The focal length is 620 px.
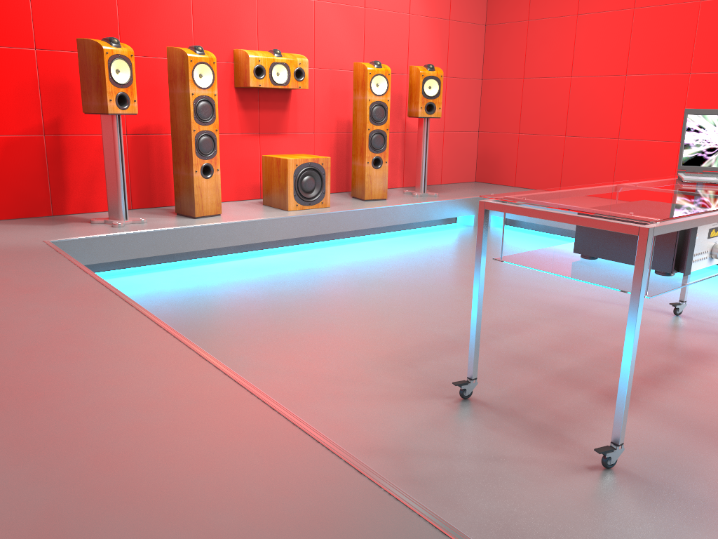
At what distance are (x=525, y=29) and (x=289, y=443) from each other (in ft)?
17.3

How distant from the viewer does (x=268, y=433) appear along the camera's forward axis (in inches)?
53.9

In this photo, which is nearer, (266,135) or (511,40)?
(266,135)

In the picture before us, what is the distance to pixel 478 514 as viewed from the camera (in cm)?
151

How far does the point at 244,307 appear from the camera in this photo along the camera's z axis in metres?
3.03

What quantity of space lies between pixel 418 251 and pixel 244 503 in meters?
3.28

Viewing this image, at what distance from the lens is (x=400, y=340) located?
2639mm

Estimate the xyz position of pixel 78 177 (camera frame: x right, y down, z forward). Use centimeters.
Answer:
(-180, -59, 399)

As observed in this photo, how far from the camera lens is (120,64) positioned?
3.50m

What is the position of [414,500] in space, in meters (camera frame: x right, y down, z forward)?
(0.10, 0.42, 1.14)

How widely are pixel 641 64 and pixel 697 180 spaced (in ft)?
9.57

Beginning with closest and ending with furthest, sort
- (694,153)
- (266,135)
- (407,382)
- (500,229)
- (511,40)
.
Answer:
(407,382) → (694,153) → (266,135) → (500,229) → (511,40)

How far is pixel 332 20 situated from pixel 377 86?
2.35 feet

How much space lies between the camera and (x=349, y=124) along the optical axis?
5230 mm

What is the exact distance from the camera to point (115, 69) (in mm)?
3493

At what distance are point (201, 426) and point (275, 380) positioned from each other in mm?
833

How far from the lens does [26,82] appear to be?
370 centimetres

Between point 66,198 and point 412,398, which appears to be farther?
point 66,198

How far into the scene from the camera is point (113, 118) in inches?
140

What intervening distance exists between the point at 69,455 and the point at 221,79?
364 centimetres

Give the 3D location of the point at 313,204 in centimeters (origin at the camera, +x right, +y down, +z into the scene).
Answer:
(-33, -46, 442)

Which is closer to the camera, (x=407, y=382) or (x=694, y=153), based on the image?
(x=407, y=382)

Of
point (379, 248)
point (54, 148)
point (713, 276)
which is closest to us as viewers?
point (713, 276)
